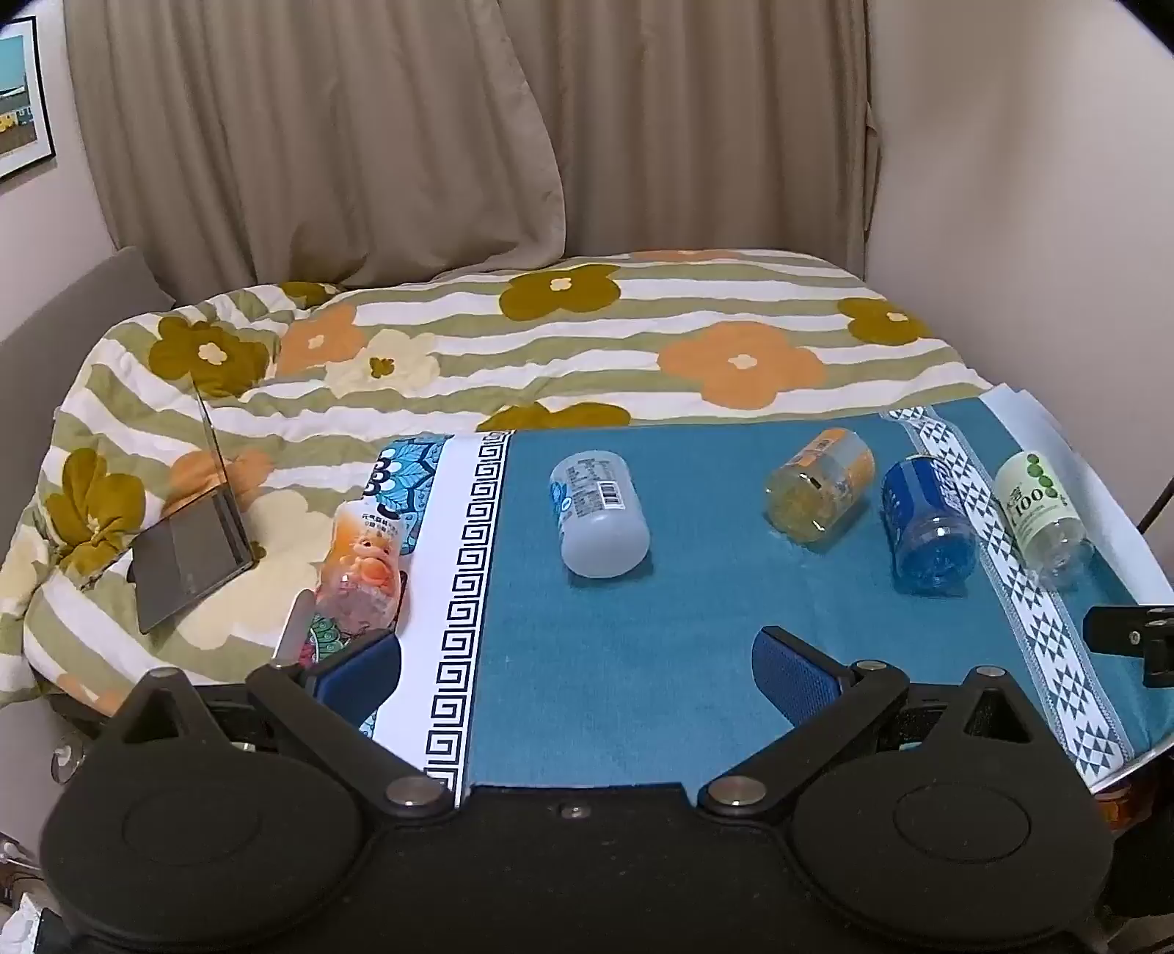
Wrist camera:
1. Does dragging the dark laptop leftward take it away from the middle of the image?
[1] yes
[2] no
[1]
2. Suppose the dark laptop and the pale grey cup near (598, 514) trade spots. Would the dark laptop then be the one farther left in the image?
[1] no
[2] yes
[1]
3. Pushing the orange-pink cup near (361, 569) from its left side in the image, would it travel toward the edge or the middle of the photo?
[1] the edge
[2] the middle
[2]
4. Suppose the blue cup near (928, 525) and the pale grey cup near (598, 514) swapped spots. In the image, which side of the pale grey cup near (598, 514) would the blue cup near (928, 525) then be on: right or left?
[1] right
[2] left
[2]
5. Sweeping the gripper from the image's left edge toward its right edge, which object does it meet first, the blue cup near (928, 525) or the orange-pink cup near (361, 569)?
[1] the blue cup
[2] the orange-pink cup
[2]
6. The yellow-orange cup near (822, 488) never gets reached by a sideways scan starting at the image centre if the scan goes which way, left or right?
[1] left
[2] right
[1]
